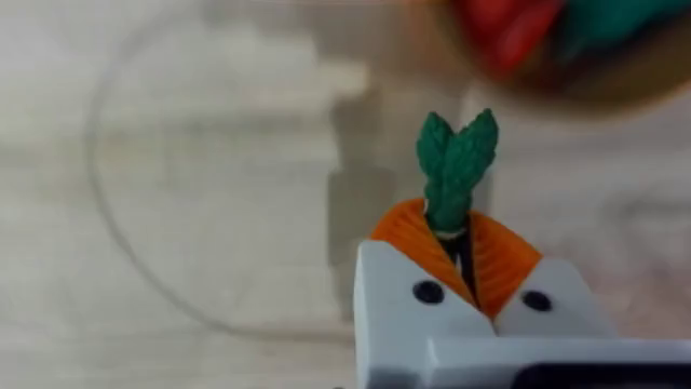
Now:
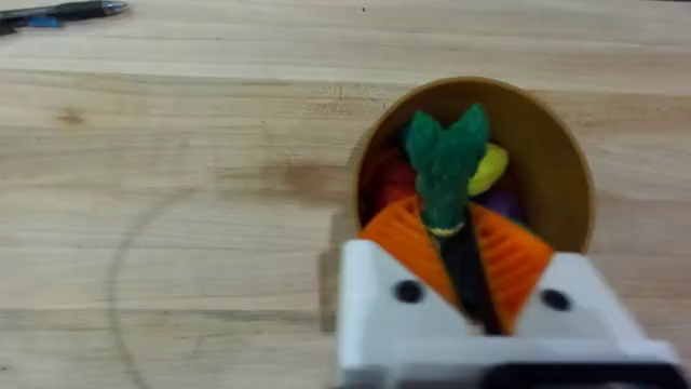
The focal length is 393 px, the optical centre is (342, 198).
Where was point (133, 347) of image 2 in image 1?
[108, 195]
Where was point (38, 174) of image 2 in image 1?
out of view
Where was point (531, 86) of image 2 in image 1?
out of view
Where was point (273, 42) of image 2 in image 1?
out of view
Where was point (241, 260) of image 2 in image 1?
[203, 87]
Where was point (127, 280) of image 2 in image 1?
[81, 124]
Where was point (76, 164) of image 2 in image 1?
out of view
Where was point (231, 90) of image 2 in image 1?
out of view
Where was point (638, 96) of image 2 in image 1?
out of view
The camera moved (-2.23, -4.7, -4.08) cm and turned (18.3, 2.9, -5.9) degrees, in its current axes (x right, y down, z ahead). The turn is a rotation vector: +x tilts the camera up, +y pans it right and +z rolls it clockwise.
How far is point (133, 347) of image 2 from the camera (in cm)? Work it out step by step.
In image 1: (108, 195)
Lens distortion: small
With the camera's turn undone = (108, 195) rotated by (-18.3, -2.9, 5.9) degrees = (65, 299)
Parallax in x = 65 - 133 = -68 px
Pixels from centre = 65 - 342 = -277 px
Depth = (focal length · move right - pixels from centre · move ahead) / parallax = (393 · (-2.23) - (-277) · (-4.08)) / (-68) = (-876.39 - 1130.16) / (-68) = -2006.55 / (-68) = 29.5 cm
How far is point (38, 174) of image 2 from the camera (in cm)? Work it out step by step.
In image 1: out of view, so can't triangulate
Depth ≈ 30.6 cm
